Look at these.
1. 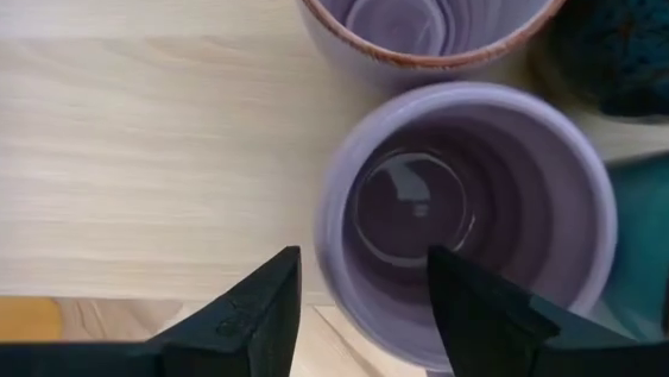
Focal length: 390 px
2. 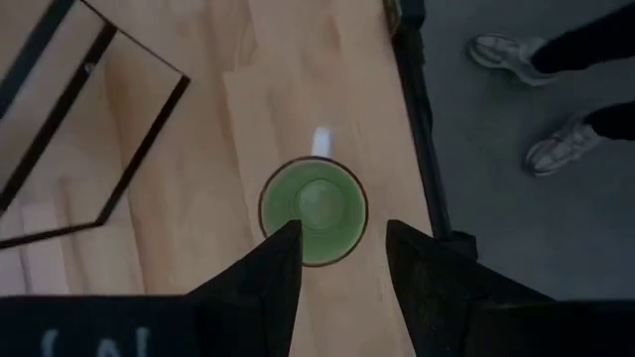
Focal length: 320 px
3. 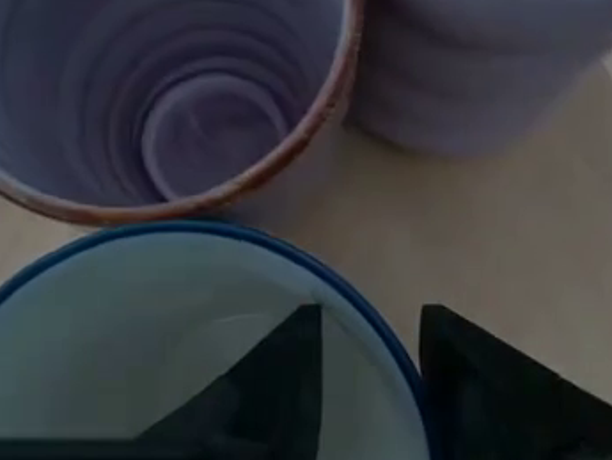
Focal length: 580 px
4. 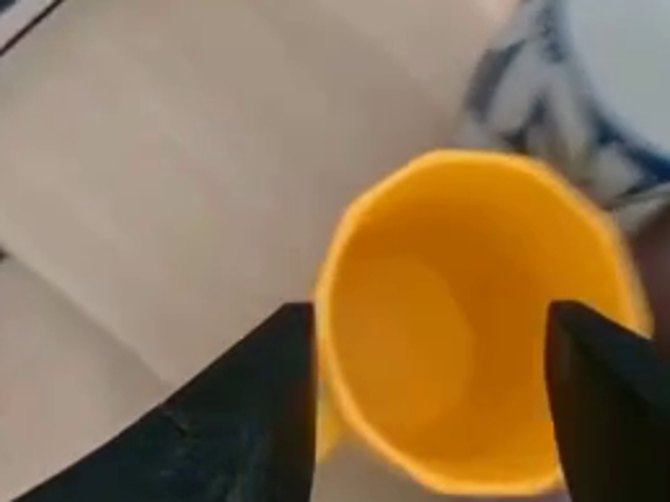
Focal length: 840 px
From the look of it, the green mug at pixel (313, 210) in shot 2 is twenty-eight centimetres from the camera.
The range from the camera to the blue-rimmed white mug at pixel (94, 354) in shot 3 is twelve centimetres.
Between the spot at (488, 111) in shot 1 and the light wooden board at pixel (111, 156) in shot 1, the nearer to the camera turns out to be the spot at (488, 111) in shot 1.
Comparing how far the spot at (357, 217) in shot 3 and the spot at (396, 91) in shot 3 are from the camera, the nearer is the spot at (396, 91) in shot 3.
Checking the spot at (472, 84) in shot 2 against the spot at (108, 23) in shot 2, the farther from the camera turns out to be the spot at (472, 84) in shot 2.
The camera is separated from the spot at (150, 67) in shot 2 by thirty-seven centimetres.
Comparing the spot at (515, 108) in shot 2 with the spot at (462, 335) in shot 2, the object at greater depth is the spot at (515, 108) in shot 2.
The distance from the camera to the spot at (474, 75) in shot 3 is fourteen centimetres.
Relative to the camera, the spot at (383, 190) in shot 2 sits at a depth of thirty-six centimetres.
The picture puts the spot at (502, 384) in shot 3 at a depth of seven centimetres.
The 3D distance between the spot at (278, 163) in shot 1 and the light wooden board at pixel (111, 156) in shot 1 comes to ten centimetres.
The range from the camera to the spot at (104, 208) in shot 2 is thirty-seven centimetres.
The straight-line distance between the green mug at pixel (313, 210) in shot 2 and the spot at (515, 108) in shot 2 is one hundred fifteen centimetres.
